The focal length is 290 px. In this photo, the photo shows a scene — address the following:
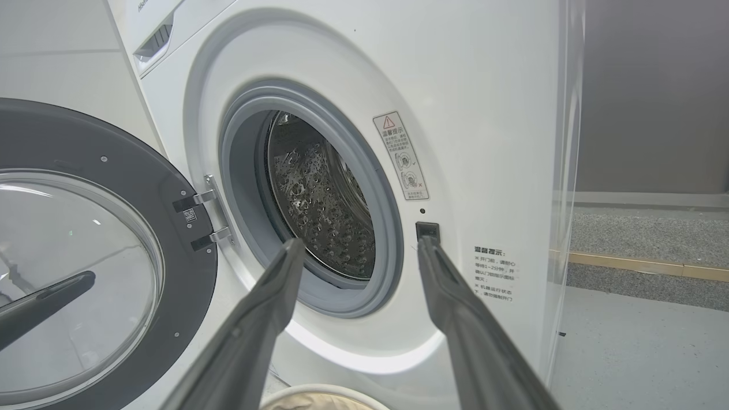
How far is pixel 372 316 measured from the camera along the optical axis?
378mm

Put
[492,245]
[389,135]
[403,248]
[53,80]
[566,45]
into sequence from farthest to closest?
[53,80] → [403,248] → [389,135] → [492,245] → [566,45]

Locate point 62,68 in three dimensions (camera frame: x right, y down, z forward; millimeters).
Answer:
(-1628, -735, 1407)

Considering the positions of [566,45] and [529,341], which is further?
[529,341]

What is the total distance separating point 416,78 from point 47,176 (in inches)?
18.00

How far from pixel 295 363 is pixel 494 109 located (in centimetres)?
56.5

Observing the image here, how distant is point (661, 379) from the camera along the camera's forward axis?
0.522 metres

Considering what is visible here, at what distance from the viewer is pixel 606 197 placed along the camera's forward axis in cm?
89.4

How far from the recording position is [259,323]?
71 mm

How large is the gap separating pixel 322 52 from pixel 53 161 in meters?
0.376

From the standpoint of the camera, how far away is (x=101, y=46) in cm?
154.9

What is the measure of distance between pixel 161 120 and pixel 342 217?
1.423 ft

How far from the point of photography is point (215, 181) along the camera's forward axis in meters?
0.474

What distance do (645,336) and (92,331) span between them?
1043 millimetres

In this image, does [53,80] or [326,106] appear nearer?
[326,106]

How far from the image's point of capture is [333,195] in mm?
746

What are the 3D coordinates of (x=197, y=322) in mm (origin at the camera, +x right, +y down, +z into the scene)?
(-297, 209, 491)

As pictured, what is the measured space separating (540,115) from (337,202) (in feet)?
2.021

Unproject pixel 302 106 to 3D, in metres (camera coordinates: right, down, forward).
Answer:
(-0.065, -0.101, 0.289)

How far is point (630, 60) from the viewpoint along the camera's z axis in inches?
29.78

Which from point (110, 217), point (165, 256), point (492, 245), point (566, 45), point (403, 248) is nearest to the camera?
point (566, 45)

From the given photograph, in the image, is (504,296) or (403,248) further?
(403,248)

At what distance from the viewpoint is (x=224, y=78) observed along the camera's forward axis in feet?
1.169
